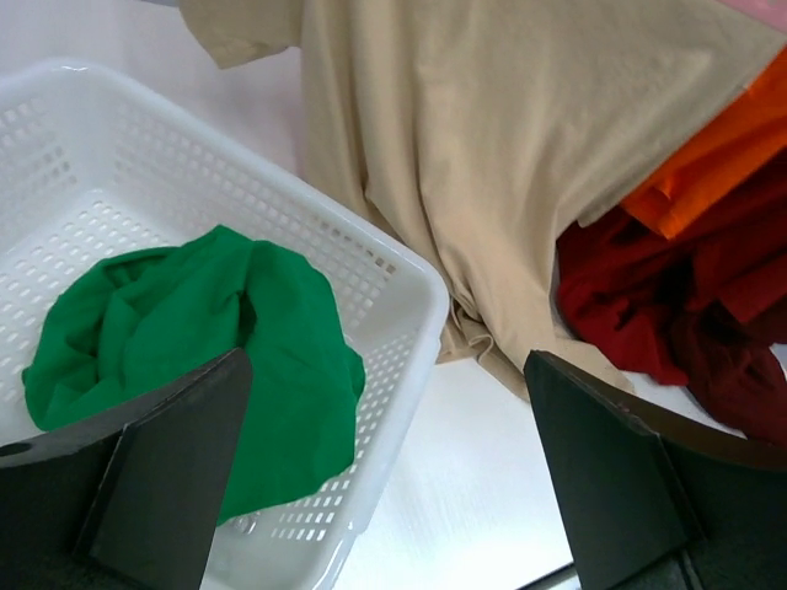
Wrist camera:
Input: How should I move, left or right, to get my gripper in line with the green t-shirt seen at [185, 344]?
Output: left
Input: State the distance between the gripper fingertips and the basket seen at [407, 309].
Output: 236 mm
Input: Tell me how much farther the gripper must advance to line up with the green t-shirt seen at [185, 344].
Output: 64 mm
